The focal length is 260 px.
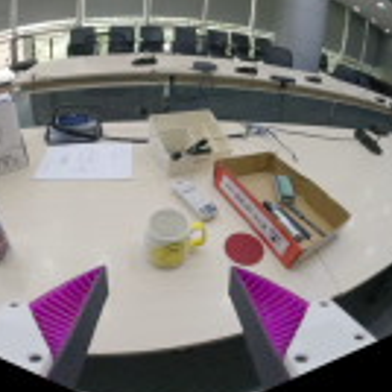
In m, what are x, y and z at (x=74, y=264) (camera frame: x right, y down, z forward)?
(-0.234, 0.140, 0.450)

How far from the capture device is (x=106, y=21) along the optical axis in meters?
3.954

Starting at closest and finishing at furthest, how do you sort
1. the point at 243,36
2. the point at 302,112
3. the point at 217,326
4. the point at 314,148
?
the point at 217,326, the point at 314,148, the point at 302,112, the point at 243,36

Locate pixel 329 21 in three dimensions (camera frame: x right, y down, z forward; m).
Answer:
(4.145, -4.955, 5.408)

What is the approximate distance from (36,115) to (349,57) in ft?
29.427

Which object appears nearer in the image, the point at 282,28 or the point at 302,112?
the point at 302,112

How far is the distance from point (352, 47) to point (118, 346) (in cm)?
952.6

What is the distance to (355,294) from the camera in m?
1.438

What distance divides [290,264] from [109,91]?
2245mm

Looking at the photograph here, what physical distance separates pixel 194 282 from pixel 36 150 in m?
0.678

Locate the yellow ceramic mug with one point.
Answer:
(177, 235)

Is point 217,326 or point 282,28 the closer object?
point 217,326

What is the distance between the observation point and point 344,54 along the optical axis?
20.605 ft

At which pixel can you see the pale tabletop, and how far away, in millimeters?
(91, 214), 560 millimeters

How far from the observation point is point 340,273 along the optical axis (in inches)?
20.09

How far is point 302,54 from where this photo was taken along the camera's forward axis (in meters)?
3.830

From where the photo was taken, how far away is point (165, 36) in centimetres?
465.0

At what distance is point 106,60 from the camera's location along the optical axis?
6.877ft

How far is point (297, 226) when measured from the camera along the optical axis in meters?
0.602
